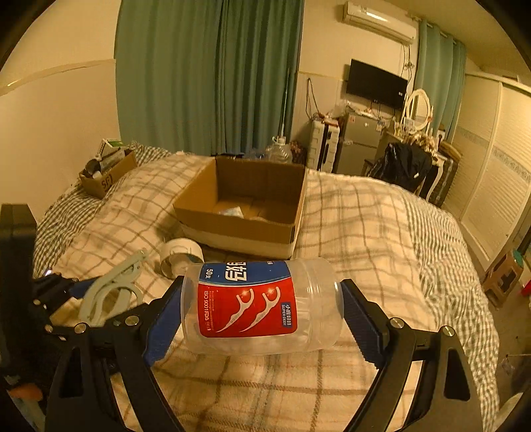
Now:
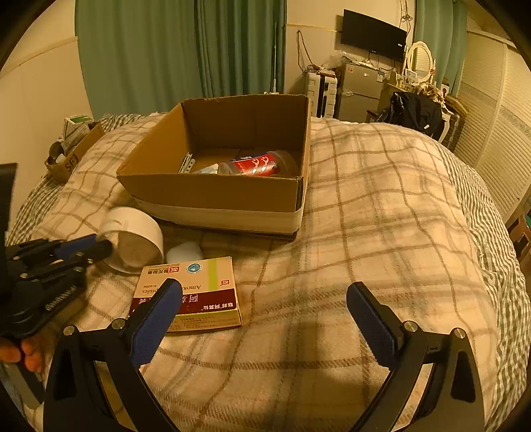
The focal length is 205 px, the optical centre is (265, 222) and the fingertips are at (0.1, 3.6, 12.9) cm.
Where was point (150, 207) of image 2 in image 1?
[193, 232]
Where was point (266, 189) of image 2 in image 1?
[271, 230]
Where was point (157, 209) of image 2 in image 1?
[198, 235]
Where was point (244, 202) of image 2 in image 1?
[259, 236]
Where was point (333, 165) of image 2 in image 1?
[319, 216]
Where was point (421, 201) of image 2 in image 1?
[376, 243]
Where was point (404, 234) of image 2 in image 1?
[358, 263]
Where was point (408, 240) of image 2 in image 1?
[359, 266]
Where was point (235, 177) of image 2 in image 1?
[253, 221]
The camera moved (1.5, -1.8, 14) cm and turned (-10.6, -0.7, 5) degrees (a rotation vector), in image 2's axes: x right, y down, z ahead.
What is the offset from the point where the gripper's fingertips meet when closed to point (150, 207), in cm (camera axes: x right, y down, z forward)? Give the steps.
In image 1: (193, 232)
Lens distortion: too large to triangulate
Depth: about 23.1 cm
Right of the camera: about -14.6 cm
Down from the camera: about -2.0 cm
Offset = (right, down, depth) - fingertips = (-14.6, -2.0, 23.1) - (0.1, 3.6, 12.9) = (-14.7, -5.6, 10.2) cm
Between the fingers? no
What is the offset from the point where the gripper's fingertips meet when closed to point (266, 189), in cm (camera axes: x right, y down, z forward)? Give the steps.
In image 1: (271, 230)
Lens distortion: small
With the camera's turn undone = (271, 230) rotated by (10.6, 0.7, -5) degrees = (273, 191)
Parallax in x = 273 - 266 = 7 px, too small to triangulate
Depth: about 17.7 cm
Right of the camera = (x - centre x) * depth / focal length = (266 - 265) * 17.7 / 205 = 0.1 cm
Down from the camera = (y - centre y) * depth / focal length = (189 - 222) * 17.7 / 205 = -2.8 cm
Offset = (right, down, depth) - fingertips = (0.1, -2.8, 17.7) - (0.1, 3.6, 12.9) = (0.0, -6.4, 4.8) cm
Between the fingers? no
